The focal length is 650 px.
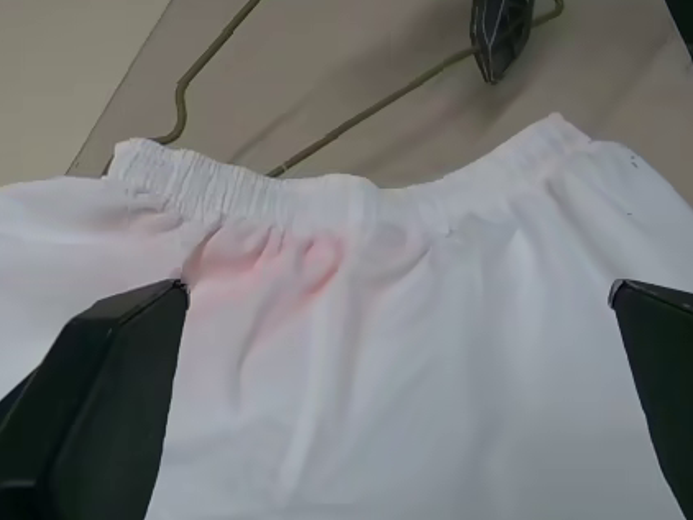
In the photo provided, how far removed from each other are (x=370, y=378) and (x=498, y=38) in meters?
0.21

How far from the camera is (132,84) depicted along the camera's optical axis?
0.50 meters

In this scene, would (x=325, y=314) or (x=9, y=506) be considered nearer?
(x=9, y=506)

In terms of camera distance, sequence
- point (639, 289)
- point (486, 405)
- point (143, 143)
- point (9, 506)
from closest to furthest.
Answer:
point (9, 506), point (639, 289), point (486, 405), point (143, 143)

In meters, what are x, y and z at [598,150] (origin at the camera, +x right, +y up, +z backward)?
(0.132, 0.058, -0.341)

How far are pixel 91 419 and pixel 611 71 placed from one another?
413mm

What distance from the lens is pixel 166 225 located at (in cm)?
35.4

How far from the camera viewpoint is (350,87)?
437mm

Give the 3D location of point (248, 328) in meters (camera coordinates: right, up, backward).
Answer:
(-0.045, -0.032, -0.298)

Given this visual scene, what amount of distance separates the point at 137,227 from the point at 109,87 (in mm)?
197

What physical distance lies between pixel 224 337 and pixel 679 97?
0.964 ft

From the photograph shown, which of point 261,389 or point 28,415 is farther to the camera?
point 261,389

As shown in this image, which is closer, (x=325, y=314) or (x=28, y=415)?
(x=28, y=415)

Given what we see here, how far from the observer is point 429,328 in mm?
289

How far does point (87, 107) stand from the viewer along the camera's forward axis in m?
0.48

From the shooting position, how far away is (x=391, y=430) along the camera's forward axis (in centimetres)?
25.8

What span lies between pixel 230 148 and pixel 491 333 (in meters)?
0.22

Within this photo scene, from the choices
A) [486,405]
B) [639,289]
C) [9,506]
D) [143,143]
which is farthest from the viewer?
[143,143]

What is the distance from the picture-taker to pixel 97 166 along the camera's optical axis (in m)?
0.43

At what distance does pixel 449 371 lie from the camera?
274mm

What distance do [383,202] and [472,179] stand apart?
4.9 centimetres

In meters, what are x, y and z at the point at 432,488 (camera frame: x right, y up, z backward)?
(0.032, -0.085, -0.240)

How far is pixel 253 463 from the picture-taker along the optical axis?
0.829 feet
